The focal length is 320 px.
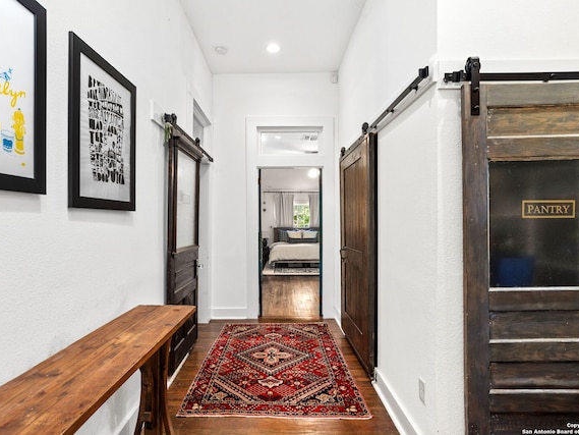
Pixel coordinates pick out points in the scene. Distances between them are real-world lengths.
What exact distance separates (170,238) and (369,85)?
2078 mm

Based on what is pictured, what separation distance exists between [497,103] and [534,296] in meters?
0.95

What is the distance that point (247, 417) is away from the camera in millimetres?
2128

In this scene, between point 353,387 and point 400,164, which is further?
point 353,387

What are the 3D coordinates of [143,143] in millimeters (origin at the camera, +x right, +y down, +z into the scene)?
(-959, -489, 2112)

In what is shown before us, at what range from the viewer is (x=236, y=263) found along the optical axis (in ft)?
13.8

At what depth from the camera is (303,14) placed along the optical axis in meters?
3.03

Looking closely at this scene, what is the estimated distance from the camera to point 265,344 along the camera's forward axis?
328 cm

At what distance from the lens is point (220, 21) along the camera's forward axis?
3111 mm

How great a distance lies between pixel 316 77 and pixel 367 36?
4.97 feet

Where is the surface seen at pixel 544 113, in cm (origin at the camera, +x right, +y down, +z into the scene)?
(123, -50, 158)

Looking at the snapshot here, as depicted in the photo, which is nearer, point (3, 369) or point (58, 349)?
point (3, 369)

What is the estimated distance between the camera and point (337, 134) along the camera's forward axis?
165 inches

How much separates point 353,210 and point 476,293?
1.64 meters

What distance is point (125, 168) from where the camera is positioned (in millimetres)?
1826

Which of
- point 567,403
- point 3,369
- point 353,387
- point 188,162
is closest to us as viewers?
point 3,369

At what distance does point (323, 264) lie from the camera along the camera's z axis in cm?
424

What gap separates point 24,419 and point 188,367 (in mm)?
2143

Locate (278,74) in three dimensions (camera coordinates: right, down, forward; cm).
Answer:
(-15, -186, 421)

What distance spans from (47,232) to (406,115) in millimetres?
1941

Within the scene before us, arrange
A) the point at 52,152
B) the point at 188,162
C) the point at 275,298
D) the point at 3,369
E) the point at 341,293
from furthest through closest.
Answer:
the point at 275,298 > the point at 341,293 > the point at 188,162 > the point at 52,152 > the point at 3,369

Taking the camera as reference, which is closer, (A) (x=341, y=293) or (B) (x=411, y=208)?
(B) (x=411, y=208)

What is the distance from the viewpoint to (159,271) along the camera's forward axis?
2372 millimetres
